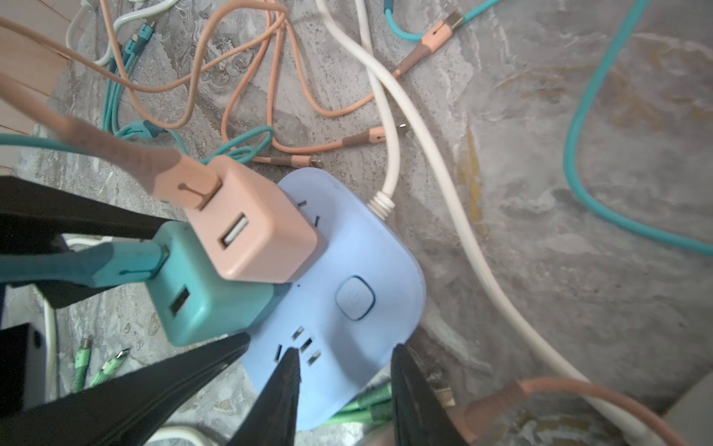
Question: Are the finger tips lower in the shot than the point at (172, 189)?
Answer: Yes.

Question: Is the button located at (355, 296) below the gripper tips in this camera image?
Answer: No.

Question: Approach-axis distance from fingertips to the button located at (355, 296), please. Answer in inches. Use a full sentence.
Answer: Along where the gripper points, the separation between its tips and the button located at (355, 296) is 0.8 inches.

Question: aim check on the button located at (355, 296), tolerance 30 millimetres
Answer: yes

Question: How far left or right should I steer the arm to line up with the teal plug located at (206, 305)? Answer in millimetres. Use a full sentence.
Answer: Seen from the wrist camera, the teal plug located at (206, 305) is offset from the fingertips by 44 millimetres left.

